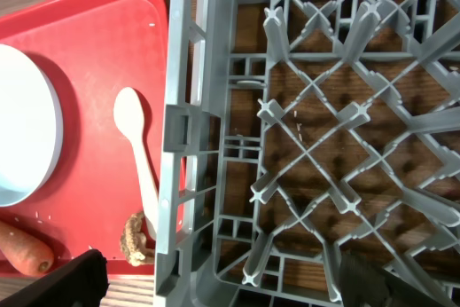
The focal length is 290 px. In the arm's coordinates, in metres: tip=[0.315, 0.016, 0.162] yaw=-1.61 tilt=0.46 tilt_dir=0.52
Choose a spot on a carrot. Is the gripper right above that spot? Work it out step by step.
Carrot: pixel (27, 253)
Spot straight below the gripper: (270, 190)
Error right in the picture ≈ -0.264 m
Error up in the picture ≈ -0.080 m
Picture right, in the arm's axes = (cos(yaw), sin(yaw)) = (cos(-1.61), sin(-1.61)) = (-0.039, -0.999)
Picture up, in the arm's axes = (-sin(yaw), cos(yaw)) = (0.999, -0.039)
Move = error right × picture right + error up × picture up = -0.264 × (-0.039, -0.999) + (-0.080) × (0.999, -0.039) = (-0.070, 0.267) m
Goal = tip + move = (0.315, 0.016) + (-0.070, 0.267) = (0.245, 0.283) m
Distance to move = √((-0.070)² + 0.267²) = 0.276 m
Lined up (within 0.02 m)? 0.276 ≥ 0.02, so no
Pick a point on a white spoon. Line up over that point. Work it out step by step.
White spoon: pixel (128, 111)
Spot straight below the gripper: (270, 190)
Error right in the picture ≈ -0.144 m
Error up in the picture ≈ 0.075 m
Picture right, in the arm's axes = (cos(yaw), sin(yaw)) = (cos(-1.61), sin(-1.61)) = (-0.039, -0.999)
Picture up, in the arm's axes = (-sin(yaw), cos(yaw)) = (0.999, -0.039)
Move = error right × picture right + error up × picture up = -0.144 × (-0.039, -0.999) + 0.075 × (0.999, -0.039) = (0.081, 0.141) m
Goal = tip + move = (0.315, 0.016) + (0.081, 0.141) = (0.396, 0.157) m
Distance to move = √(0.081² + 0.141²) = 0.163 m
Lined up already (within 0.02 m)? 0.163 ≥ 0.02, so no
